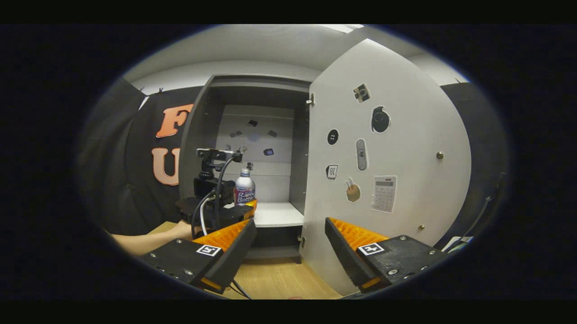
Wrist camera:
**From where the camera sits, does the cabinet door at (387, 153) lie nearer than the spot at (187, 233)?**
Yes.

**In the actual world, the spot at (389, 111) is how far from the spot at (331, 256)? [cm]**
My estimate is 35.1 centimetres.

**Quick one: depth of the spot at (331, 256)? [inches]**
I'd say 10.4 inches.

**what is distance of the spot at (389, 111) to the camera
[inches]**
5.9 inches from the camera.

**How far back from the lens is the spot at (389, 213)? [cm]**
Somewhere near 14.3 centimetres.

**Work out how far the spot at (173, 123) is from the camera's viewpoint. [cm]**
That's 71.9 centimetres.

